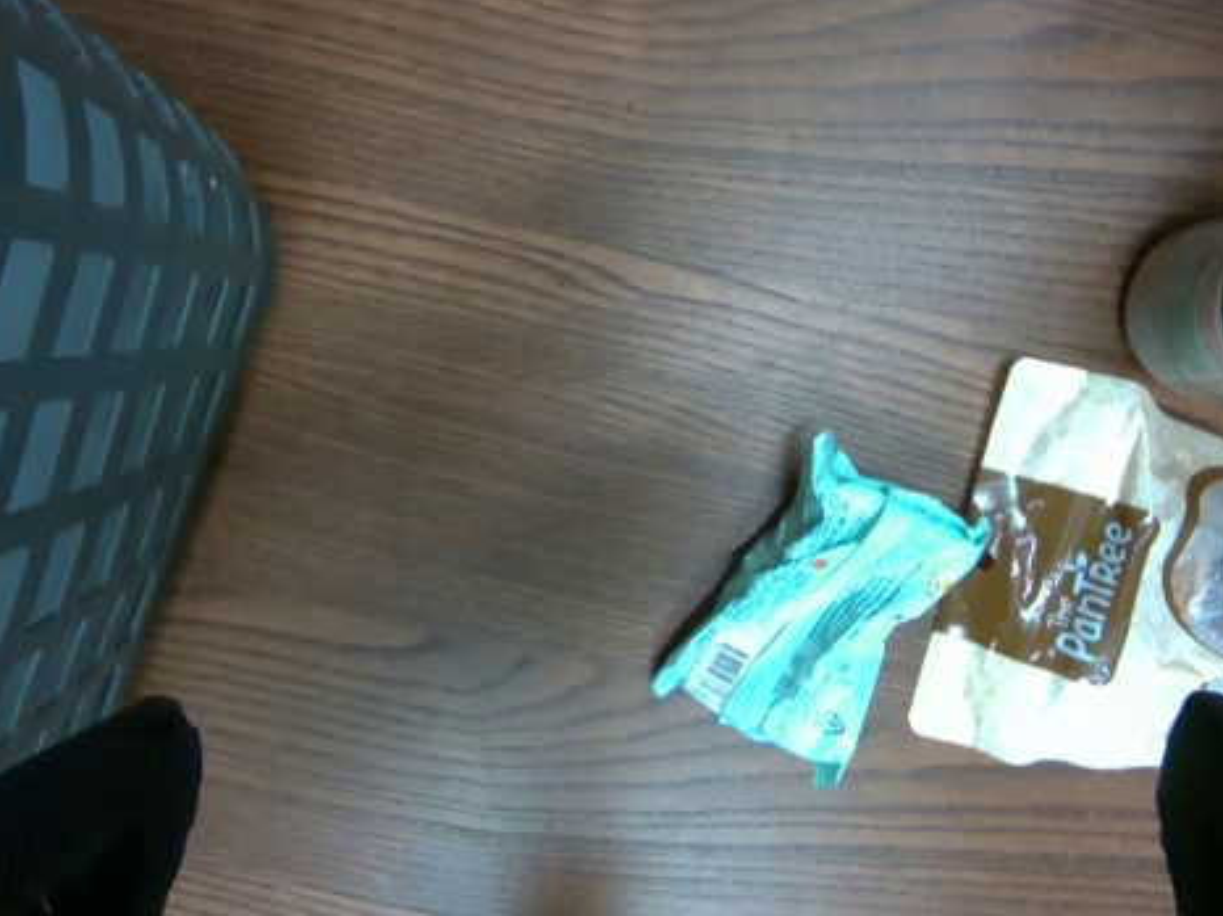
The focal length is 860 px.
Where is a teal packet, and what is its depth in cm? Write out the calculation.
Position in the image: (867, 549)
Endpoints: (744, 733), (900, 487)
Span in the image = sqrt((900 - 744)^2 + (733 - 487)^2) = 291 px
Physical span ≈ 11.2 cm
Depth = focal length * physical span / span in the image = 860 * 11.2 / 291 = 33.1 cm
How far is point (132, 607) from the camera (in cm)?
28.2
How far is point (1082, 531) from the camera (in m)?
0.328
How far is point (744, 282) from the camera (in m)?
0.326
